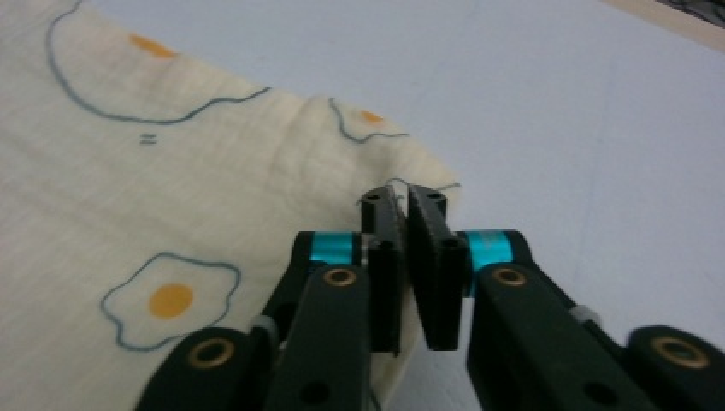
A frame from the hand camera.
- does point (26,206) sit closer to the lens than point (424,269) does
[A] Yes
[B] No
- [B] No
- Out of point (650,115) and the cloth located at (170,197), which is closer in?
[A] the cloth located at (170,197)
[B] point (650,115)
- [A] the cloth located at (170,197)
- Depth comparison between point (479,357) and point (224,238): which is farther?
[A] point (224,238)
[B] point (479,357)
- [A] point (224,238)
